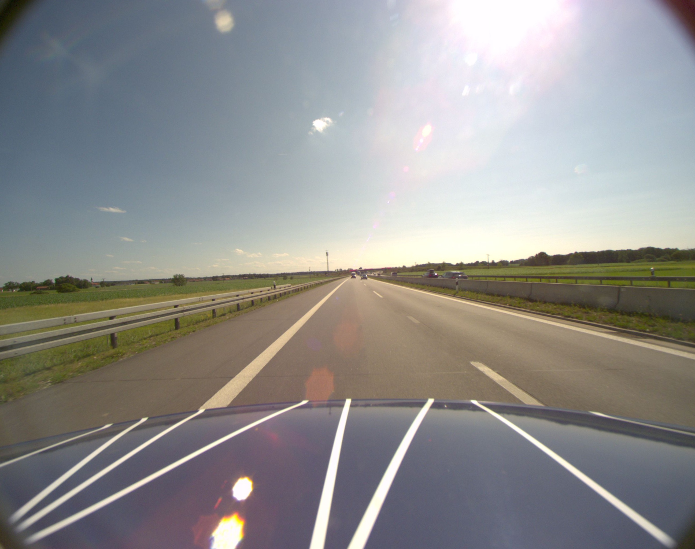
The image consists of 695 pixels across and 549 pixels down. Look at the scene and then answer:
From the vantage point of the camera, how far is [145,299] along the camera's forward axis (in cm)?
5950

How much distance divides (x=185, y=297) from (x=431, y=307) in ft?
199

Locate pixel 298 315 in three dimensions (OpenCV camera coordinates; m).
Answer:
(-2.16, 1.60, 10.37)

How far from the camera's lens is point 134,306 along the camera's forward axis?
4415 cm

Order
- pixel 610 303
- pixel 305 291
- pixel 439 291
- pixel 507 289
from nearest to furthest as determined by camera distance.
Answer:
pixel 610 303 < pixel 507 289 < pixel 439 291 < pixel 305 291

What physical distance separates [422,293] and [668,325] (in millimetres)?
13565

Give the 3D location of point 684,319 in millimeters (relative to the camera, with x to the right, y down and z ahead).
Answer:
(7989, 1010, 5818)

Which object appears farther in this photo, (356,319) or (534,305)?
(534,305)

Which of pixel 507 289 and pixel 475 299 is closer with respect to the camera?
pixel 507 289

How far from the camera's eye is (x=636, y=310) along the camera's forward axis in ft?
22.3

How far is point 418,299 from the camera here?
15.2 meters

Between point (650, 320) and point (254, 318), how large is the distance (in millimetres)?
12147

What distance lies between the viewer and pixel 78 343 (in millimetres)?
4893

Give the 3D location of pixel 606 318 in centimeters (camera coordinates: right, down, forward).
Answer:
(759, 122, 720)

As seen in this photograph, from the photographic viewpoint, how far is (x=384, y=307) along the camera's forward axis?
1204 cm

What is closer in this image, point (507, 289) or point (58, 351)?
point (58, 351)

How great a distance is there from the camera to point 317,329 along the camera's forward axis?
7.62 m

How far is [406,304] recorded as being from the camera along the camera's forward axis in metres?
12.7

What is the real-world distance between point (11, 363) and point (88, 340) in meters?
1.15

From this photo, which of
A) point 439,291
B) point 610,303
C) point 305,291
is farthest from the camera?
point 305,291

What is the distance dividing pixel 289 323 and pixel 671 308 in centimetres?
1047

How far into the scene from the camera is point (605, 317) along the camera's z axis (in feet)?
23.4

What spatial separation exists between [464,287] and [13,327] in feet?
155
